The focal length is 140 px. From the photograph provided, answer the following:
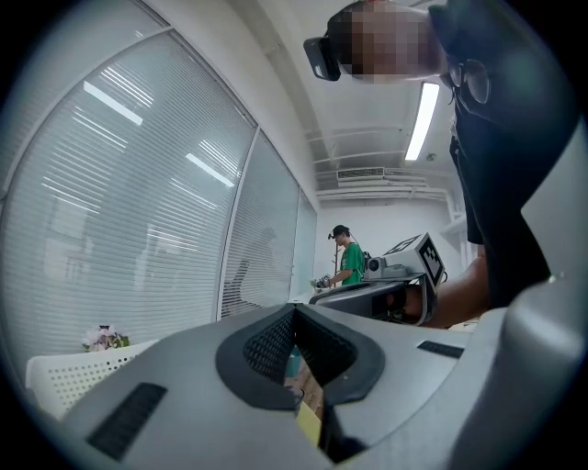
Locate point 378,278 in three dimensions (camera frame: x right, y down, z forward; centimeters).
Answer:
(12.2, 6.2, 17.8)

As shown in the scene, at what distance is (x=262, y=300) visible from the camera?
1144 millimetres

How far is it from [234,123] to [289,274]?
5.260ft

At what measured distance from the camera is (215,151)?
70.5 cm

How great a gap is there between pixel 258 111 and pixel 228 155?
68.5 cm

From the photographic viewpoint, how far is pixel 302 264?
6.753 feet

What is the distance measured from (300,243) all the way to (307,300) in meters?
0.788

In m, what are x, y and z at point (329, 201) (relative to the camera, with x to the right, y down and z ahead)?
(0.807, -0.782, 3.033)

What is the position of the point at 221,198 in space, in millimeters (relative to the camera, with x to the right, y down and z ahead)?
(-442, -230, 783)

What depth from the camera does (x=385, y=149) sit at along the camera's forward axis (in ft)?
6.661

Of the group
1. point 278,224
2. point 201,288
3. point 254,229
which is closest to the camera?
point 201,288

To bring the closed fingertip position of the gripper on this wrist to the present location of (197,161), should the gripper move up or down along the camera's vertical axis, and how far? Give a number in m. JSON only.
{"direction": "up", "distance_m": 0.460}

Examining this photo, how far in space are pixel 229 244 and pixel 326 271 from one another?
2.135 meters

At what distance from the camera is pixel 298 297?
1.755m

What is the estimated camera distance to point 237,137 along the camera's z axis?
85.3 centimetres

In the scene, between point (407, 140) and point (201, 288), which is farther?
point (407, 140)

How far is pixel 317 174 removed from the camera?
9.238ft

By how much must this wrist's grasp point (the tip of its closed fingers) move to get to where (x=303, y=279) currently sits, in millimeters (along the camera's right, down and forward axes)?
(147, 629, 1991)

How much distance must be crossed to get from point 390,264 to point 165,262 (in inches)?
31.11

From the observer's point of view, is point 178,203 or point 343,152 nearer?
point 178,203

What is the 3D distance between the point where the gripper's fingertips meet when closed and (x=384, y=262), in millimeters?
149

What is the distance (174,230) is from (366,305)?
0.760 meters

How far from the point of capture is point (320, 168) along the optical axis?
2770mm

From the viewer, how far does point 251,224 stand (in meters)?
1.031

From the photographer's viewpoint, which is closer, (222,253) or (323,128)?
(222,253)

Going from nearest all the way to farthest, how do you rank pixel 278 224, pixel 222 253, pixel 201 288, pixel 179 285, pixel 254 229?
pixel 179 285 < pixel 201 288 < pixel 222 253 < pixel 254 229 < pixel 278 224

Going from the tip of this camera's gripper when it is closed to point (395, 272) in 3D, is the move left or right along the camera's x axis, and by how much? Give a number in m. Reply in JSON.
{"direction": "right", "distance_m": 0.124}
